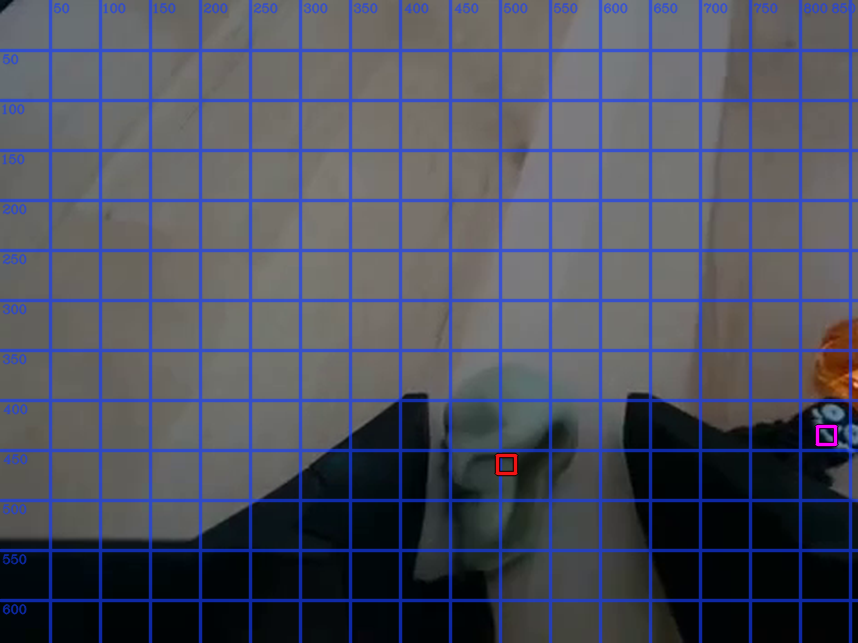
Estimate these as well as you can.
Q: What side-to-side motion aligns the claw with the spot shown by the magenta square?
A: 5 centimetres right
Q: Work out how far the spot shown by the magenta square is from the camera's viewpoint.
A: 10 centimetres
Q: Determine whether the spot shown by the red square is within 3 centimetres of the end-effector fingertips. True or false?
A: True
